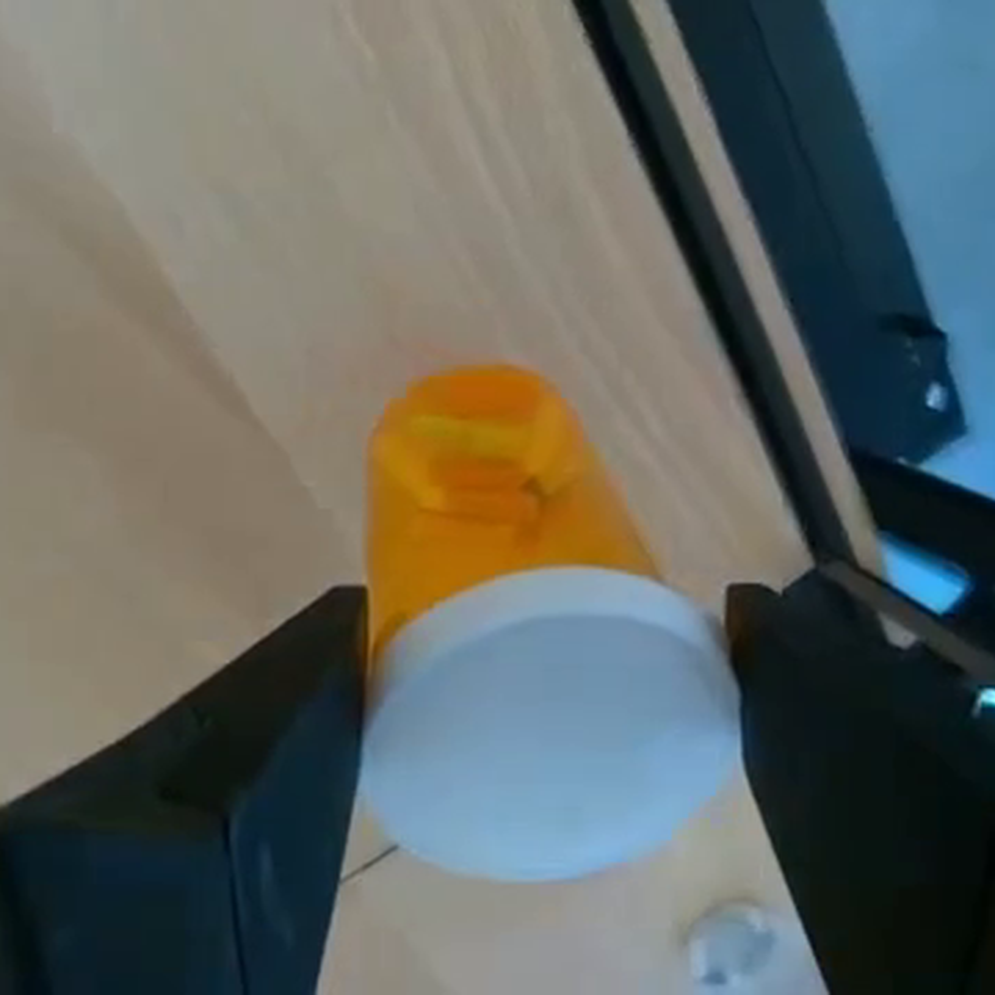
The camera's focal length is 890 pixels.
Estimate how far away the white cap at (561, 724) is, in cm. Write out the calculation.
Real size ≈ 4.1 cm
Edge pixels: (368, 724), (736, 724)
Size in pixels = 736 − 368 = 368 px
Distance = focal length × real size ÷ size in pixels = 890 × 4.1 ÷ 368 = 9.9 cm
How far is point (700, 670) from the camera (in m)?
0.095
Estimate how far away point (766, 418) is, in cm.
20.4
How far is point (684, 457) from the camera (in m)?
0.182
